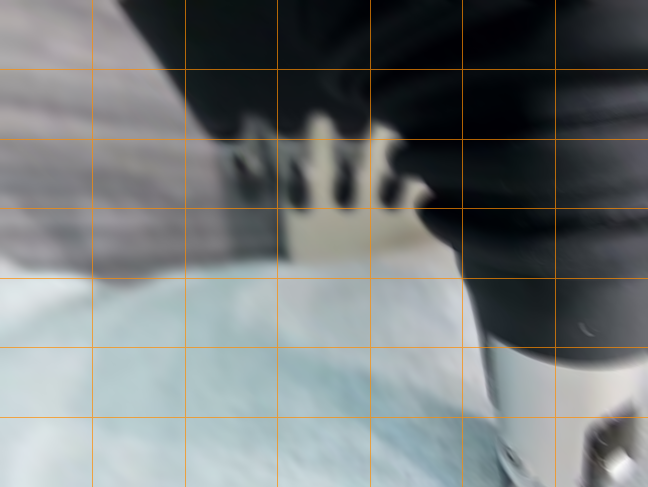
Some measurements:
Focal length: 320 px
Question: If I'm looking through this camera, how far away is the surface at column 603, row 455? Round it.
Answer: 9 centimeters

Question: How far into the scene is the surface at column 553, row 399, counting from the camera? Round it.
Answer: 8 centimeters

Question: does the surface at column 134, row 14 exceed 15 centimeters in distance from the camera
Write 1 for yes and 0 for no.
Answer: 0

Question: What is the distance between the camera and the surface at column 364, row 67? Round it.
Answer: 7 centimeters

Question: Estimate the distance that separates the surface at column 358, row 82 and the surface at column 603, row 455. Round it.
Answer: 11 centimeters

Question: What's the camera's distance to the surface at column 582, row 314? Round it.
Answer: 7 centimeters

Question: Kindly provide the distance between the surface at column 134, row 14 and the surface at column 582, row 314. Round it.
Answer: 12 centimeters

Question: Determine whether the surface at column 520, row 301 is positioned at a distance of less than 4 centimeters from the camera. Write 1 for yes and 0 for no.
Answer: 0

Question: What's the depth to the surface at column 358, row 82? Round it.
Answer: 7 centimeters

